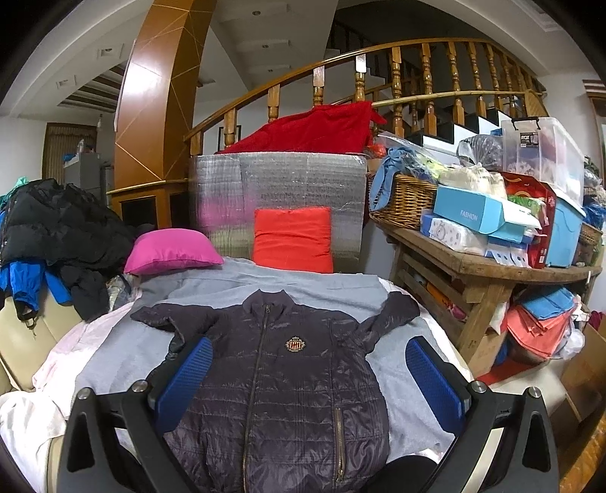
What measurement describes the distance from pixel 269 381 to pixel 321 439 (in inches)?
6.70

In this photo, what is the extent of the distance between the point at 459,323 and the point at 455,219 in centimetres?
45.9

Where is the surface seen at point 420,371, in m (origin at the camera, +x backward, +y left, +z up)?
(-0.095, -0.054, -0.050)

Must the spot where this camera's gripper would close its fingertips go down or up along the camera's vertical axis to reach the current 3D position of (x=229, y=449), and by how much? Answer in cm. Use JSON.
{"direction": "down", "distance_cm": 27.8}

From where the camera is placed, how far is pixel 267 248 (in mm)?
1152

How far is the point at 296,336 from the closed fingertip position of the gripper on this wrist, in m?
0.50

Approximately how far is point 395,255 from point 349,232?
341 millimetres

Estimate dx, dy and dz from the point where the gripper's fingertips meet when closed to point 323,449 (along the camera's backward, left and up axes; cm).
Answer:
(-18.1, -2.6, -27.9)

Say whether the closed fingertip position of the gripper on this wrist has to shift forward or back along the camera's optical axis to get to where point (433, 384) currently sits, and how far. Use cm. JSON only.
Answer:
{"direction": "back", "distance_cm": 4.8}

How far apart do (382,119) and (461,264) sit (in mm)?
1038

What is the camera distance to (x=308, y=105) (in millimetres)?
3541

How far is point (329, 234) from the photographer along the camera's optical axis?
1233mm

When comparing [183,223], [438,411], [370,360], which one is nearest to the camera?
[438,411]

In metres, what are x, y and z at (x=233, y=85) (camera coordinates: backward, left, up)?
(-3.115, 1.342, 3.304)

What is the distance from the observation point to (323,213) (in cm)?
124.4

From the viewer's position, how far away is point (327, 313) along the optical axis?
0.70m

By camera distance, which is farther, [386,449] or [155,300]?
[155,300]

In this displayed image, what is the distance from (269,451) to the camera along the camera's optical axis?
0.982 ft

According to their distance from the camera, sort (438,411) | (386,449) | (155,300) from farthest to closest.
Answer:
(155,300), (386,449), (438,411)

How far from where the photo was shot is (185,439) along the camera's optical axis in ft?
0.96

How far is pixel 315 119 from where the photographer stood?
1.09 m

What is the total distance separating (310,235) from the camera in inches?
46.68

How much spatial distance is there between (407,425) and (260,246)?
1010 mm

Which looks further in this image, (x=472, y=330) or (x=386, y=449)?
(x=472, y=330)

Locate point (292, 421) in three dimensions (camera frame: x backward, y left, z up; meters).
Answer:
(-0.361, 0.027, -0.285)

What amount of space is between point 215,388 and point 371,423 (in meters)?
0.32
